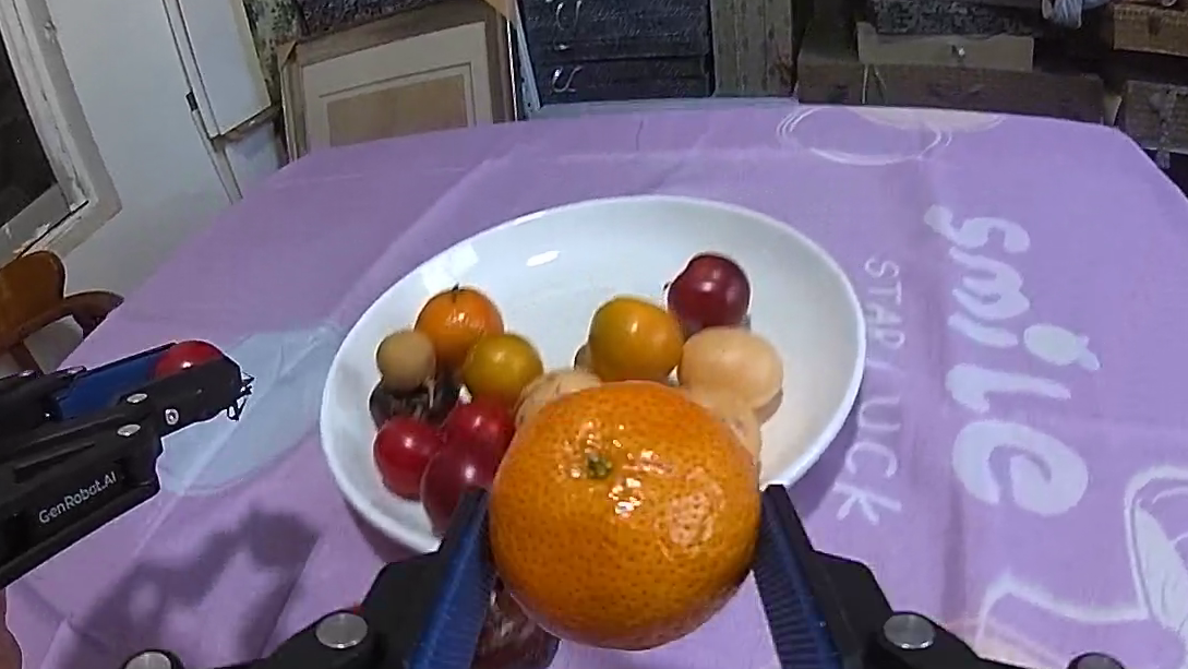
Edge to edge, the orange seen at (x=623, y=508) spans 4 centimeters.
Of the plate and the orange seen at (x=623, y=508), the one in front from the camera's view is the orange.
